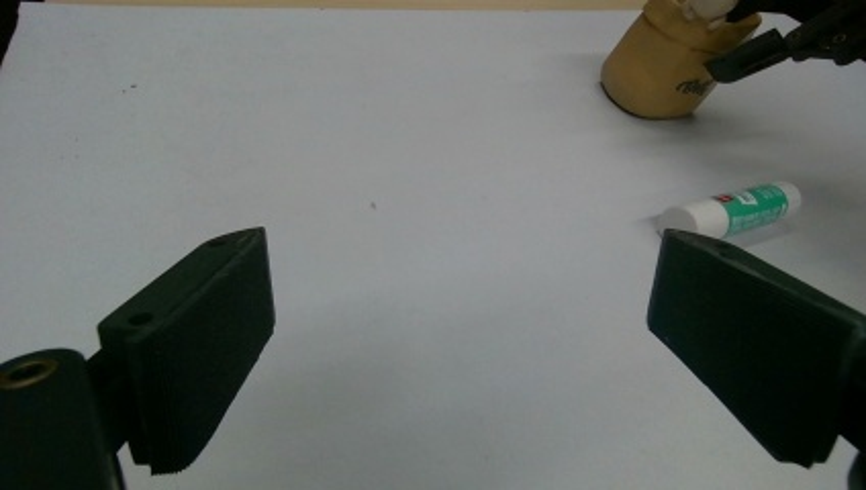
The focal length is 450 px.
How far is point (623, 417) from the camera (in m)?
0.189
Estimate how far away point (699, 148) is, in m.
0.333
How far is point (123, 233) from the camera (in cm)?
20.2
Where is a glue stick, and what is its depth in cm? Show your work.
Position in the image: (717, 217)
Edges: (725, 195), (735, 233)
Apparent size = sqrt((735 - 725)**2 + (233 - 195)**2) = 39 px
Real size ~ 2.2 cm
Depth = focal length * real size / apparent size = 450 * 2.2 / 39 = 25.4 cm
